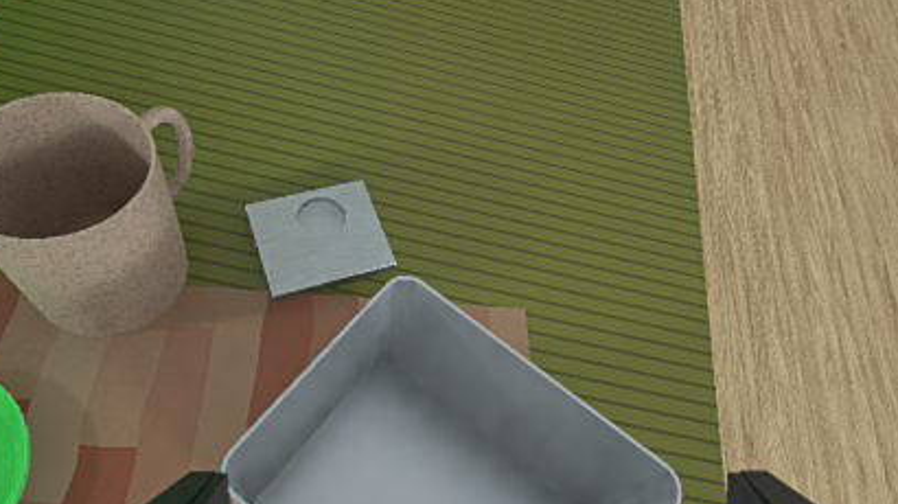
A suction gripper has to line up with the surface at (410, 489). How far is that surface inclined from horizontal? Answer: 0°
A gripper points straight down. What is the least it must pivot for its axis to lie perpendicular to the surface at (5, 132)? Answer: 90°
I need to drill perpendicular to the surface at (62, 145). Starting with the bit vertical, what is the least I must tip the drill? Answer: 90°
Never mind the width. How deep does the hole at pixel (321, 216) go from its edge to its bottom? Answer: 0.6 cm
